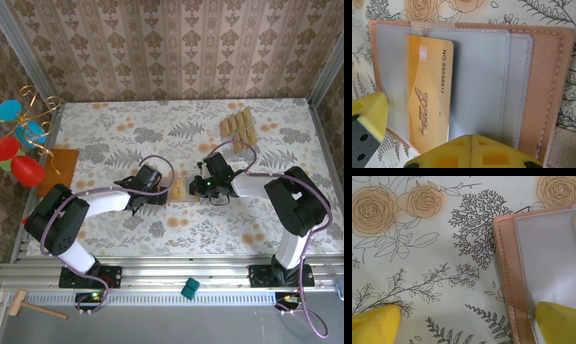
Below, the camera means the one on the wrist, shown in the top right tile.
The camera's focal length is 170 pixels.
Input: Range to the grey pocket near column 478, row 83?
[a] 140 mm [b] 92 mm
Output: [b] 92 mm
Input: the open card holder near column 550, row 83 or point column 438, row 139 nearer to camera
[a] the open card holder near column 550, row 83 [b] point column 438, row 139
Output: [a] the open card holder near column 550, row 83
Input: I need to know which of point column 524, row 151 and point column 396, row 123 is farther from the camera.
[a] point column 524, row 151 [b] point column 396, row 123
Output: [b] point column 396, row 123
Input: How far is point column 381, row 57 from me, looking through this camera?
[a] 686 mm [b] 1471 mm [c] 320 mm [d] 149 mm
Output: [d] 149 mm
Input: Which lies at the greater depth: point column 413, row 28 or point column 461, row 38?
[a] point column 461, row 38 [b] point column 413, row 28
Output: [b] point column 413, row 28
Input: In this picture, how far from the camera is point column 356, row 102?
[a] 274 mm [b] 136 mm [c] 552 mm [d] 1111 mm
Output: [b] 136 mm
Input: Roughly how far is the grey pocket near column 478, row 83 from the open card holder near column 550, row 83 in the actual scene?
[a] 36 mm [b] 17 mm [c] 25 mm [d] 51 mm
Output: [a] 36 mm
